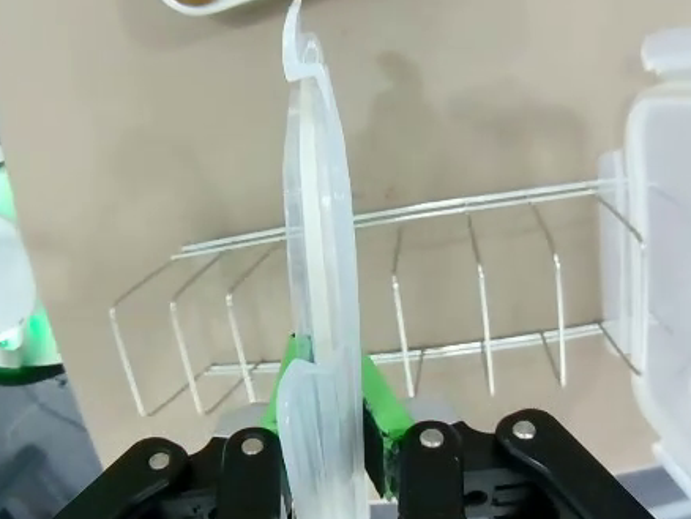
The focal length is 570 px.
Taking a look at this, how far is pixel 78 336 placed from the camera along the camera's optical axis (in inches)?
16.30

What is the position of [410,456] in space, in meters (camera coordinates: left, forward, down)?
(-0.012, 0.101, 0.036)

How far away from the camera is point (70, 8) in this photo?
0.343 metres

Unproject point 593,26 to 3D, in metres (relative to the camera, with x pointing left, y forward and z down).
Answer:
(-0.143, 0.289, -0.132)

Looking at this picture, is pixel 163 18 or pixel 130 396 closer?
pixel 163 18

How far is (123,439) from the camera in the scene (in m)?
0.435

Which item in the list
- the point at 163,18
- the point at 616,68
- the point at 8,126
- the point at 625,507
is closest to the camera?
the point at 625,507

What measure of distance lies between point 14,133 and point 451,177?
0.318 m

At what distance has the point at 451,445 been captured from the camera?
103 mm

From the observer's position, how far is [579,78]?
30.0 cm

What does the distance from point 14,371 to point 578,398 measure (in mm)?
581

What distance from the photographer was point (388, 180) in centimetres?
33.8

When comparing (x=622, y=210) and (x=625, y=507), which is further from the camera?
(x=622, y=210)

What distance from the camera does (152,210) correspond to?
372 mm

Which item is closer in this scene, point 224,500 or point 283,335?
point 224,500

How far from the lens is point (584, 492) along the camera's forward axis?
0.089m

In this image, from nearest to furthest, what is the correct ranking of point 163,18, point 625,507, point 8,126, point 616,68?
point 625,507 < point 616,68 < point 163,18 < point 8,126

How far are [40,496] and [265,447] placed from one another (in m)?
2.104

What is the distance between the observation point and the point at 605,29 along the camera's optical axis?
289 mm

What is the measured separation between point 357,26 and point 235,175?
0.390 feet

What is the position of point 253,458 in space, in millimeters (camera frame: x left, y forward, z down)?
(16, 100, 36)

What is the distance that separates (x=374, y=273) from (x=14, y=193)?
282 mm

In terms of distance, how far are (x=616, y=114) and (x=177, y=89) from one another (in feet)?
0.882
